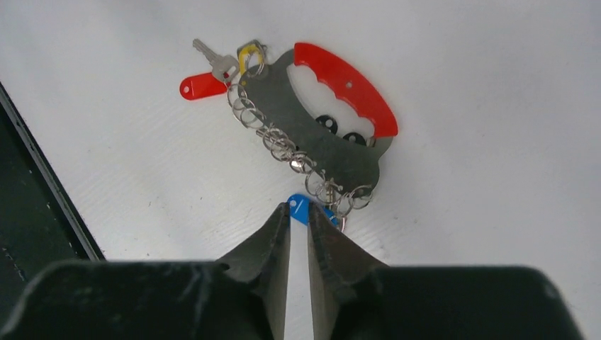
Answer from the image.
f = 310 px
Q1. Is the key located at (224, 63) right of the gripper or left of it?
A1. Left, I think.

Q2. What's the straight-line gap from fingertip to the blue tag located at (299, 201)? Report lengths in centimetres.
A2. Around 12.7 cm to the blue tag located at (299, 201).

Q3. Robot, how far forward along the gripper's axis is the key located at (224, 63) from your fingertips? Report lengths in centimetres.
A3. Around 17.4 cm forward.

